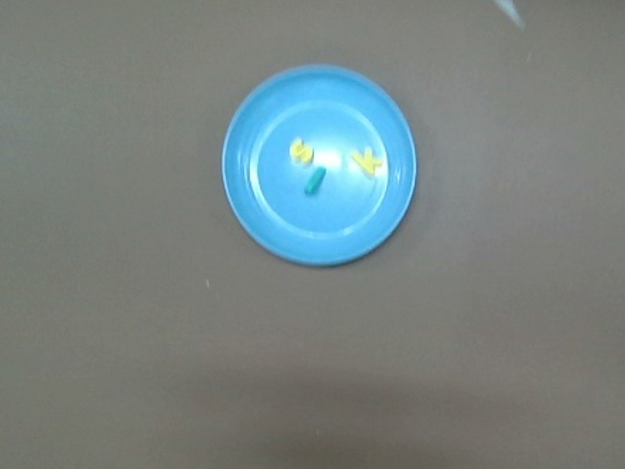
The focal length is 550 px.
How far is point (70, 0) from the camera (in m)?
0.567
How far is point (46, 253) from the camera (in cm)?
59.5
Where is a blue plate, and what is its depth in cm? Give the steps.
Pixel: (318, 151)
Opposite edges: (319, 66), (319, 265)
Size in pixels = 265 − 66 = 199 px
Real size ≈ 20.1 cm
Distance from the camera = focal length × real size / size in pixels = 550 × 20.1 / 199 = 55.6 cm
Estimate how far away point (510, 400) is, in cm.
60.6
